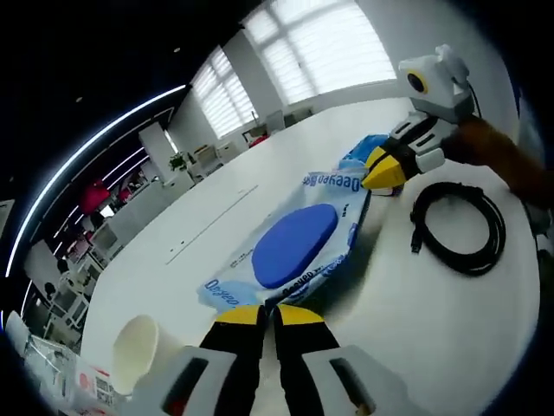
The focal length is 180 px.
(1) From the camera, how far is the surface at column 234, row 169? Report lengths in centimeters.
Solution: Approximately 74.7 cm.
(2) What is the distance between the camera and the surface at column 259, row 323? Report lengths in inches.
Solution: About 3.2 in from the camera.
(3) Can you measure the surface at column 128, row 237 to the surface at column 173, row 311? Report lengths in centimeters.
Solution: Just about 97.8 cm.
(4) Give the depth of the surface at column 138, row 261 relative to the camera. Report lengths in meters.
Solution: About 0.433 m.
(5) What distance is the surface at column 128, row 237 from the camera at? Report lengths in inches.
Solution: Roughly 33.7 in.
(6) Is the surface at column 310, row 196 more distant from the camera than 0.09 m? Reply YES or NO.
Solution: YES
